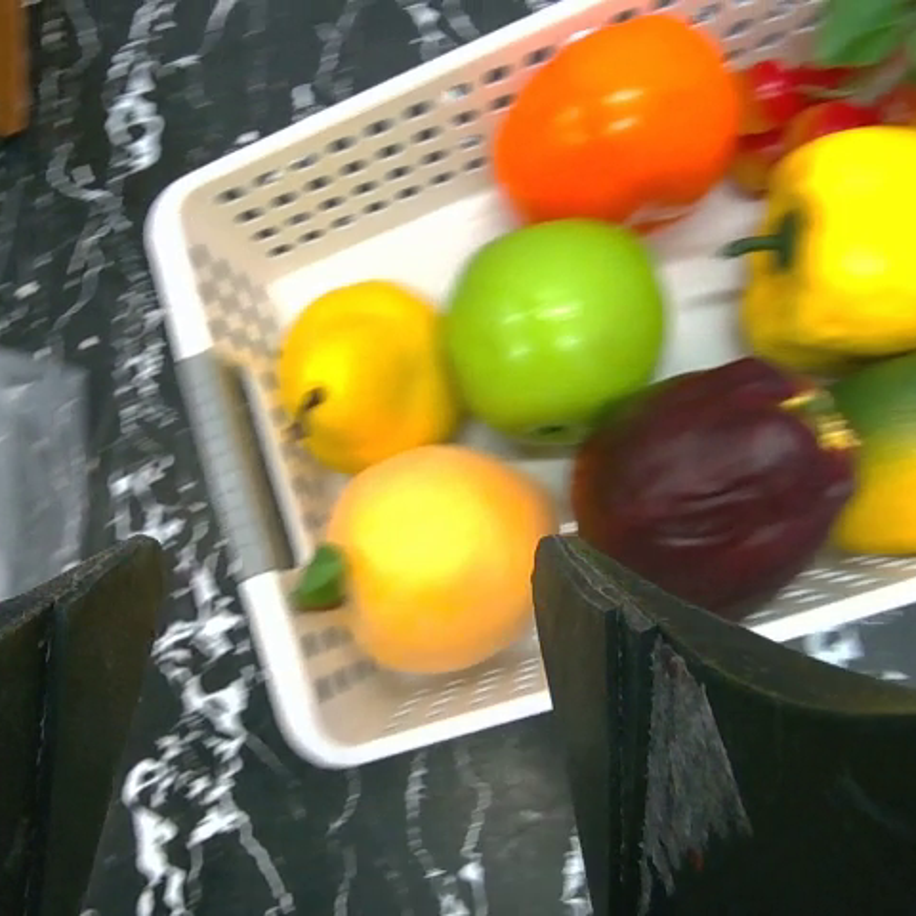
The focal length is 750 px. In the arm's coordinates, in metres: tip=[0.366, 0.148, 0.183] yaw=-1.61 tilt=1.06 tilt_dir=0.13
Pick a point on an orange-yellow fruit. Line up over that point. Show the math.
Orange-yellow fruit: pixel (436, 556)
Where the gripper would land: (434, 560)
Gap right in the picture ~ 0.001 m
Gap up in the picture ~ 0.001 m
Picture right, in the arm's axes = (cos(yaw), sin(yaw)) = (cos(-1.61), sin(-1.61)) = (-0.039, -0.999)
Picture up, in the arm's axes = (-sin(yaw), cos(yaw)) = (0.999, -0.039)
Move = gap right * picture right + gap up * picture up = 0.001 * (-0.039, -0.999) + 0.001 * (0.999, -0.039) = (0.001, -0.001) m
New position = tip + move = (0.366, 0.148) + (0.001, -0.001) = (0.367, 0.147) m
Distance to move = sqrt(0.001**2 + (-0.001)**2) = 0.001 m
Lined up already (within 0.02 m)? 0.001 < 0.02, so yes
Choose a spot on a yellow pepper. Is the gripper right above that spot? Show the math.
Yellow pepper: pixel (874, 237)
Where the gripper would land: (434, 560)
Gap right in the picture ~ 0.132 m
Gap up in the picture ~ 0.093 m
Picture right, in the arm's axes = (cos(yaw), sin(yaw)) = (cos(-1.61), sin(-1.61)) = (-0.039, -0.999)
Picture up, in the arm's axes = (-sin(yaw), cos(yaw)) = (0.999, -0.039)
Move = gap right * picture right + gap up * picture up = 0.132 * (-0.039, -0.999) + 0.093 * (0.999, -0.039) = (0.088, -0.135) m
New position = tip + move = (0.366, 0.148) + (0.088, -0.135) = (0.454, 0.013) m
Distance to move = sqrt(0.088**2 + (-0.135)**2) = 0.161 m
Lined up (within 0.02 m)? 0.161 >= 0.02, so no
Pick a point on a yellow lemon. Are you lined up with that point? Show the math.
Yellow lemon: pixel (365, 373)
Where the gripper would land: (434, 560)
Gap right in the picture ~ -0.022 m
Gap up in the picture ~ 0.060 m
Picture right, in the arm's axes = (cos(yaw), sin(yaw)) = (cos(-1.61), sin(-1.61)) = (-0.039, -0.999)
Picture up, in the arm's axes = (-sin(yaw), cos(yaw)) = (0.999, -0.039)
Move = gap right * picture right + gap up * picture up = -0.022 * (-0.039, -0.999) + 0.060 * (0.999, -0.039) = (0.061, 0.020) m
New position = tip + move = (0.366, 0.148) + (0.061, 0.020) = (0.427, 0.168) m
Distance to move = sqrt(0.061**2 + 0.020**2) = 0.064 m
Lined up (within 0.02 m)? 0.064 >= 0.02, so no
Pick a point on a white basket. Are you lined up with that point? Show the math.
White basket: pixel (235, 478)
Where the gripper would land: (434, 560)
Gap right in the picture ~ -0.065 m
Gap up in the picture ~ 0.027 m
Picture right, in the arm's axes = (cos(yaw), sin(yaw)) = (cos(-1.61), sin(-1.61)) = (-0.039, -0.999)
Picture up, in the arm's axes = (-sin(yaw), cos(yaw)) = (0.999, -0.039)
Move = gap right * picture right + gap up * picture up = -0.065 * (-0.039, -0.999) + 0.027 * (0.999, -0.039) = (0.030, 0.064) m
New position = tip + move = (0.366, 0.148) + (0.030, 0.064) = (0.396, 0.212) m
Distance to move = sqrt(0.030**2 + 0.064**2) = 0.071 m
Lined up (within 0.02 m)? 0.071 >= 0.02, so no
